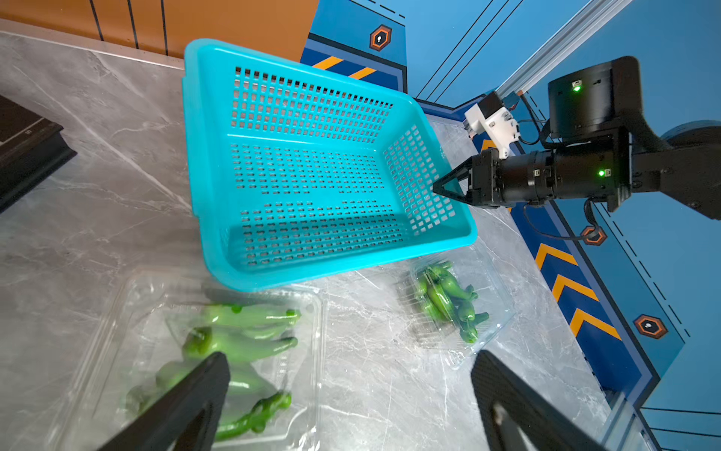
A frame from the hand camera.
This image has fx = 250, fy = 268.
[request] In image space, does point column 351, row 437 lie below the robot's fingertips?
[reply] yes
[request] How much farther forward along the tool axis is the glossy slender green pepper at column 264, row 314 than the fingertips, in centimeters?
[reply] 14.7 cm
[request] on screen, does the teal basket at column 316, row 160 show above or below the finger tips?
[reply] above
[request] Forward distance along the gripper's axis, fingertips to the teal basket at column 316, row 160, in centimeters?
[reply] 34.6 cm
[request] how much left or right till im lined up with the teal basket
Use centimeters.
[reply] 5.9 cm to the left
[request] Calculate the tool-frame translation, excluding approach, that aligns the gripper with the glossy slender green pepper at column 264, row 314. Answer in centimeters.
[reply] 10.0 cm to the left and 12.6 cm down
